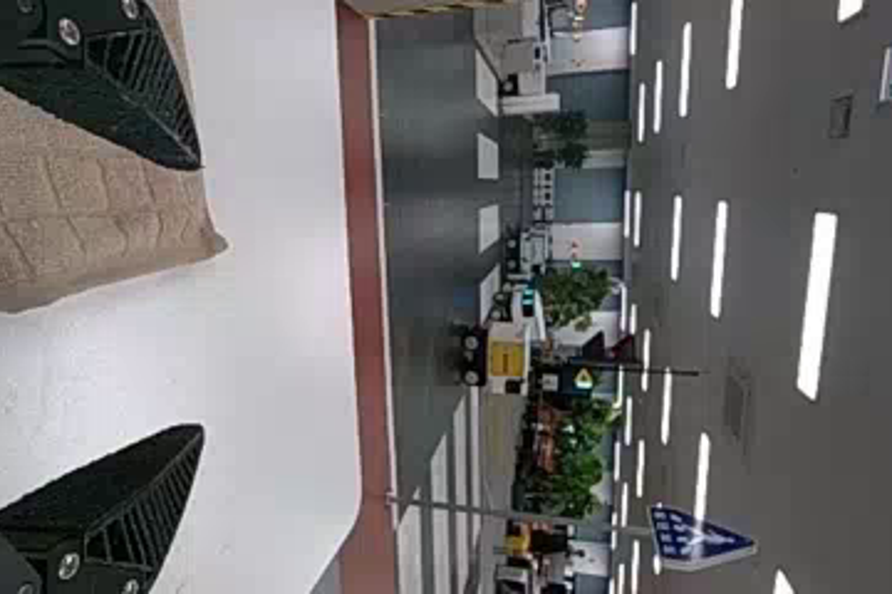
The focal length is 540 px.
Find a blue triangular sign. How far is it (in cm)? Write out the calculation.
Location: (697, 545)
Edges: (655, 539), (754, 539)
Apparent span = 754 - 655 = 99 px
Actual span ≈ 53.7 cm
Depth = focal length · actual span / apparent span = 540 · 53.7 / 99 = 292.9 cm
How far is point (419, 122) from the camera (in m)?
4.11
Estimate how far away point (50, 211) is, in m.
0.25
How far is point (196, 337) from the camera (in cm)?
37.7
